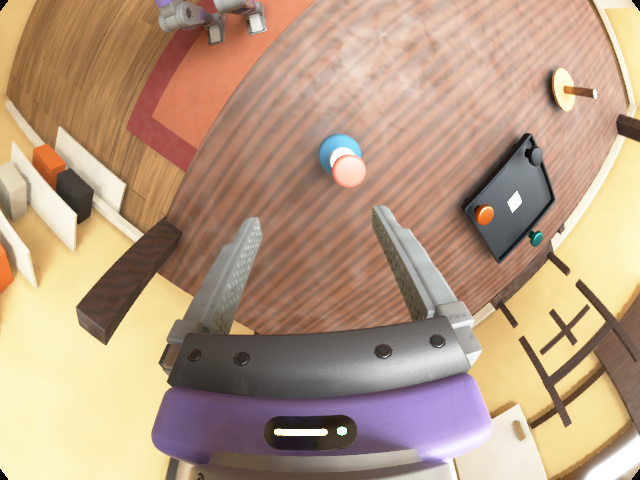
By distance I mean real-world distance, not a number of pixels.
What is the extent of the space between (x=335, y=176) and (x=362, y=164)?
29 mm

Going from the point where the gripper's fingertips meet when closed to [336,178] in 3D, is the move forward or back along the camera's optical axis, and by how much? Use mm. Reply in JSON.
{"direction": "forward", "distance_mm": 62}

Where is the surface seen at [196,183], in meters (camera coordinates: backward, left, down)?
(-0.343, 0.201, -0.092)

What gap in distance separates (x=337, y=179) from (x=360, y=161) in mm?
29

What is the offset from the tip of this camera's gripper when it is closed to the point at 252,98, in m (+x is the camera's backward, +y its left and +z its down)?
(-0.116, 0.092, -0.186)

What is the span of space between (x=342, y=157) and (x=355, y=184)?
0.101ft

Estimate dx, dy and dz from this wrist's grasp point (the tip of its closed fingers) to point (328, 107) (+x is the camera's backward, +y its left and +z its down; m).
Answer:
(-0.127, -0.015, -0.171)

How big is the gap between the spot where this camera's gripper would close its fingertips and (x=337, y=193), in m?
0.203

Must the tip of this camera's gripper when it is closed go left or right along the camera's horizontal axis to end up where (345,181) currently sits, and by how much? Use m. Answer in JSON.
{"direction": "right", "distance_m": 0.028}

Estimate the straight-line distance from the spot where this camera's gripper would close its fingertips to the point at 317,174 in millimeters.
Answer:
195

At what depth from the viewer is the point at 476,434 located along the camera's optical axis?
29mm

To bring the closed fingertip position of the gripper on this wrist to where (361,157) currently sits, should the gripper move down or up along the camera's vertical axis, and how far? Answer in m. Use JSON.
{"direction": "up", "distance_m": 0.108}

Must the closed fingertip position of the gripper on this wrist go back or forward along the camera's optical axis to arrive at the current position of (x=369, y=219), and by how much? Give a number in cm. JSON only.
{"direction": "forward", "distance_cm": 21.5}

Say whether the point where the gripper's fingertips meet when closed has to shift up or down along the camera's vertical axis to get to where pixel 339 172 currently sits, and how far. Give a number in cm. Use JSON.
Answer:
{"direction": "up", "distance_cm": 5.3}

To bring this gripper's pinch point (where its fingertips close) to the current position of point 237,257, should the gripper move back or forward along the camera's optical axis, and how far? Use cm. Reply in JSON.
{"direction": "back", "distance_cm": 4.8}

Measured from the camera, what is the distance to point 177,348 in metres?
0.066

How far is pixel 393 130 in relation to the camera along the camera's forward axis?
0.310 m

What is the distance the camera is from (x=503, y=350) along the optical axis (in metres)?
1.272

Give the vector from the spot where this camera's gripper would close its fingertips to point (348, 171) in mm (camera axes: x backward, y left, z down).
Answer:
(-58, -31, -54)

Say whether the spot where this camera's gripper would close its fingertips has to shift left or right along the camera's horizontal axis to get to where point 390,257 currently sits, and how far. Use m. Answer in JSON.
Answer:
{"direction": "right", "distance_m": 0.041}
